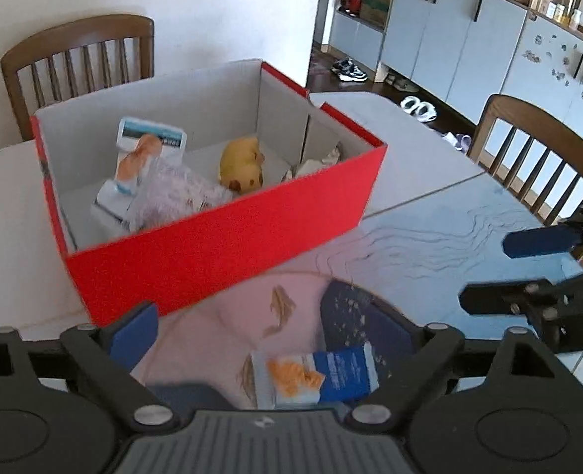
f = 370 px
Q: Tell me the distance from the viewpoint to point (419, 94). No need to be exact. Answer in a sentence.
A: Point (419, 94) appears at a camera distance of 244 cm.
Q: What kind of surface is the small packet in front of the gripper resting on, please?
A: A light grey-blue tabletop
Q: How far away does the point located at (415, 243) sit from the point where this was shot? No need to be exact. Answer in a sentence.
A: The camera sees the point located at (415, 243) at a depth of 40 cm.
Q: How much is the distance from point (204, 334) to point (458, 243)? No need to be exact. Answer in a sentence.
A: Between point (204, 334) and point (458, 243), the distance is 30 cm.
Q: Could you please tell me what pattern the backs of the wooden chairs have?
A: Vertical wooden slats
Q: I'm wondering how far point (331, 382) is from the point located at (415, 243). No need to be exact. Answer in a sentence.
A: The point located at (415, 243) and point (331, 382) are 20 cm apart.
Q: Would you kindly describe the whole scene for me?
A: A red box with a pale interior sits on a table, holding a few items, including a brownish rounded one and some in clear or white packaging. A small blue and white packet with an orange patch lies in front of it, near the black gripper parts. Wooden chairs stand around the table, and some shoes are on the floor in the background.
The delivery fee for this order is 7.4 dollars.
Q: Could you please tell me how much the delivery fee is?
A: The delivery fee is 7.4 dollars.
